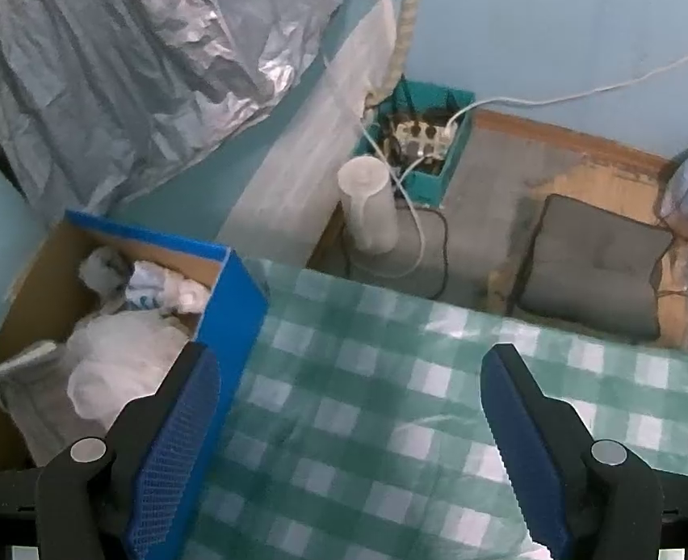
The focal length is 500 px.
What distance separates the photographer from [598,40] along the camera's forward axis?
1.001 m

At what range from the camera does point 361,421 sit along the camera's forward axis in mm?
431

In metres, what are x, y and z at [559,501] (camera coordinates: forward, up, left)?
(0.070, -0.037, -0.034)

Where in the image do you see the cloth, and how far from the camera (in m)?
[413, 473], 0.401 m

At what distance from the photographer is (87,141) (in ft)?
1.730

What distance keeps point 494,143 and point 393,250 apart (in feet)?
1.558

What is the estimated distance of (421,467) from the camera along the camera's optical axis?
1.319 feet

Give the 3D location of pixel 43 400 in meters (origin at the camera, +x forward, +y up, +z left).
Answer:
(0.337, -0.102, 0.238)

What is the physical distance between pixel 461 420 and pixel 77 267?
428mm

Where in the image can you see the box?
(227, 303)

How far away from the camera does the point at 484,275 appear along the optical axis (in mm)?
1234

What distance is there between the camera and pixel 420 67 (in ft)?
4.436

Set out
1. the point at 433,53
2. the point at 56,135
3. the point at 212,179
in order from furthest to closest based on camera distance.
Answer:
the point at 433,53, the point at 212,179, the point at 56,135

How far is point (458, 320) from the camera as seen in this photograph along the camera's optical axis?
1.501ft

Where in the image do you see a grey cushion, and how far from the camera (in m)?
(598, 263), 0.915 m

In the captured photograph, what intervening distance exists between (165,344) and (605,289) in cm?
82.9

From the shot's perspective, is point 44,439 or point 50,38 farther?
point 50,38

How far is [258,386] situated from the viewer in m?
0.463

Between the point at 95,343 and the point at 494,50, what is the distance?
3.965ft

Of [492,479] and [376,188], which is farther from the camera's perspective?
[376,188]
